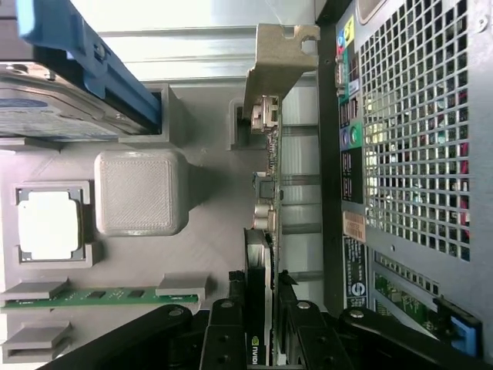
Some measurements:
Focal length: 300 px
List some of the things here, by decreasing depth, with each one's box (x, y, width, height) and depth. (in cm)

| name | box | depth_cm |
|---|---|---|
| green RAM stick | [2, 287, 196, 23] | 22.3 |
| computer case | [317, 0, 176, 362] | 14.4 |
| hard drive | [0, 0, 162, 141] | 9.9 |

